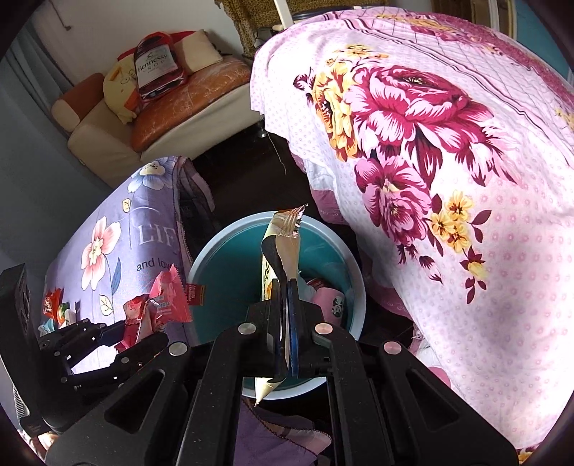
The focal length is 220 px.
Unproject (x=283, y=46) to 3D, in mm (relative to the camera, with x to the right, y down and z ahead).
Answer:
(0, -374, 332)

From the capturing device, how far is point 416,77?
0.545 feet

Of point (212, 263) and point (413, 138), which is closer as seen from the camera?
point (413, 138)

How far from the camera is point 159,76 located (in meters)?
0.786

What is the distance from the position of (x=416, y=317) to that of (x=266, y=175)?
3.026 ft

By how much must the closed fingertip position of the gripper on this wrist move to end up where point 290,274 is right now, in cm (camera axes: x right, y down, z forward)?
(0.3, -1.1, -0.4)

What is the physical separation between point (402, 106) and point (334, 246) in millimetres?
172

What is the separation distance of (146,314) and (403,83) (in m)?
0.331

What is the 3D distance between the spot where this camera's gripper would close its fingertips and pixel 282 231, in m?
0.039

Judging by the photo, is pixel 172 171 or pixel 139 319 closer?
pixel 139 319

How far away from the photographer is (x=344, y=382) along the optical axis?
0.166ft

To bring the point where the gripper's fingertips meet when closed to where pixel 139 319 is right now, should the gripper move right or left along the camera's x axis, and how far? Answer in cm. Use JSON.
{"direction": "left", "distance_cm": 12.2}

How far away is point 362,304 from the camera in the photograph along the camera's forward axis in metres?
0.208

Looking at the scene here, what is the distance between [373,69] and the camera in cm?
19.3

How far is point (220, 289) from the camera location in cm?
32.9

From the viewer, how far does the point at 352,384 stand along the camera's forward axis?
0.162 feet

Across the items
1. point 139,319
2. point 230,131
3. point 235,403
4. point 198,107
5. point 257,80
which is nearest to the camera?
point 235,403

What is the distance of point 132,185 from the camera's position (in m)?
0.373

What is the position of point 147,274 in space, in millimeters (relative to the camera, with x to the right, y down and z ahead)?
(-179, 58, 248)

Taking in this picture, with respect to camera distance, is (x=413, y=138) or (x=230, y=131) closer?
(x=413, y=138)

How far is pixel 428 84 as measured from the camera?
156 millimetres

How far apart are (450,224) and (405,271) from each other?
0.109m

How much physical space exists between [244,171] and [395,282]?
0.964 m

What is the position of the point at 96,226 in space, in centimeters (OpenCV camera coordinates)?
(-41.4, -0.8, 35.8)

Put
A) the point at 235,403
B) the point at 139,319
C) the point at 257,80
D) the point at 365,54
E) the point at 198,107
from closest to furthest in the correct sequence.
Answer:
1. the point at 235,403
2. the point at 139,319
3. the point at 365,54
4. the point at 257,80
5. the point at 198,107

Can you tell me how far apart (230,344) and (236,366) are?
0.036ft

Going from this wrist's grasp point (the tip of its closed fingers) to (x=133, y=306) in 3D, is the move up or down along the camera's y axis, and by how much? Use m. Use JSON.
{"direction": "down", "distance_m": 0.029}
